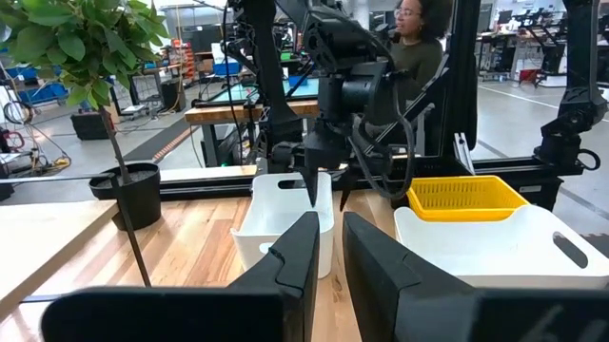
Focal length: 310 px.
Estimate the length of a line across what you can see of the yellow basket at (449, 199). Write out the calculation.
Actual size ≈ 16.2 cm
Edges: (408, 198), (522, 198)
Apparent size = 522 − 408 = 114 px
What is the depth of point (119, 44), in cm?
43.5
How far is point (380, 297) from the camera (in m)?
0.070
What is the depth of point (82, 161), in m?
3.315
